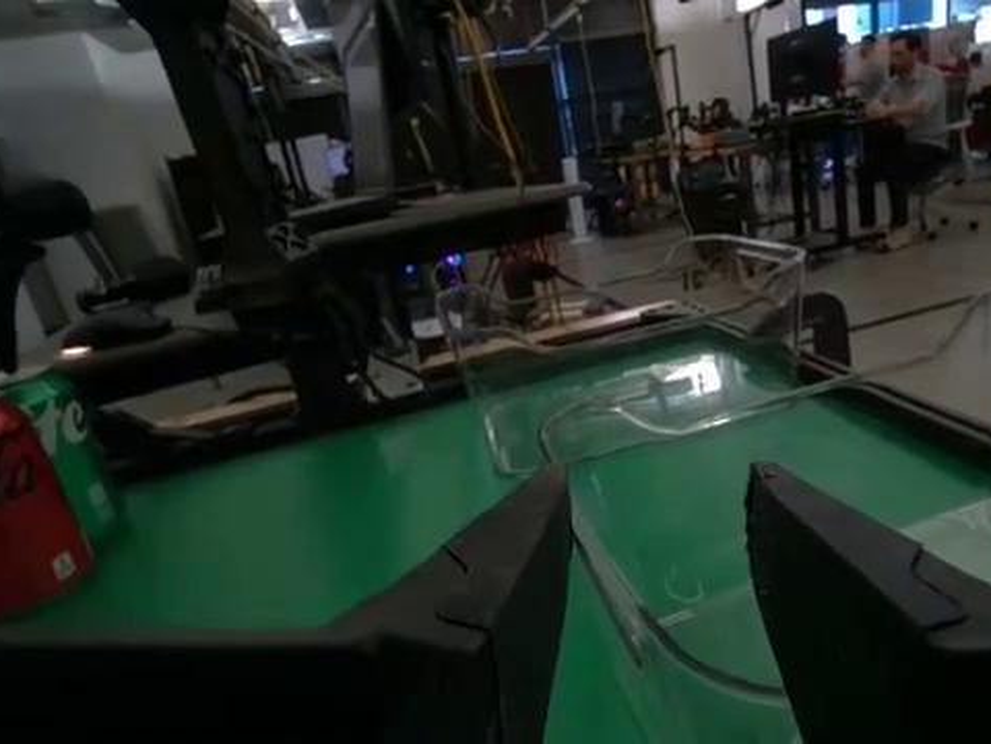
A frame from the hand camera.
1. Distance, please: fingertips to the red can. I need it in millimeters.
approximately 437 mm
